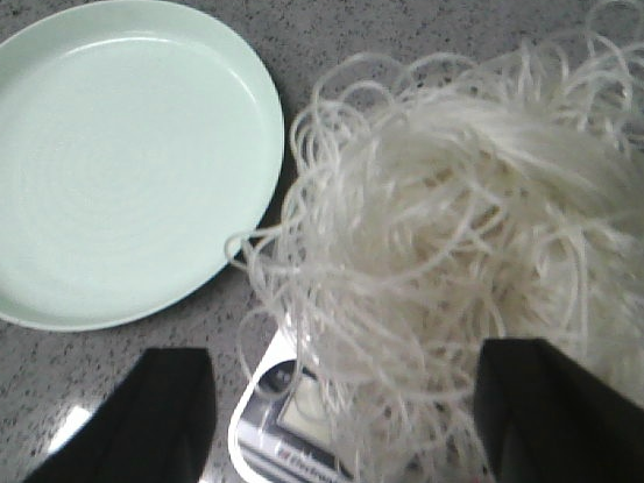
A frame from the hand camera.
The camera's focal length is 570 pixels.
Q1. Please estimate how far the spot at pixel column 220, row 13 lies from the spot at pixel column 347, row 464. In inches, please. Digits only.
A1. 10.3

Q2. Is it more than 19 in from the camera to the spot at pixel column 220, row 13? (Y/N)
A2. N.

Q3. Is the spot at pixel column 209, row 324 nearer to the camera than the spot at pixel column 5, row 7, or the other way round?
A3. spot at pixel column 209, row 324

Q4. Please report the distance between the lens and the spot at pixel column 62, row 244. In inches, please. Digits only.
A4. 11.5

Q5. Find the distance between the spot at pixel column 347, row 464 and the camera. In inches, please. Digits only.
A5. 9.1

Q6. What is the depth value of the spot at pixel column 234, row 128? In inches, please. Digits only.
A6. 12.1

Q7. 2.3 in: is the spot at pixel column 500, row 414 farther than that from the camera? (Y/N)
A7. Y.

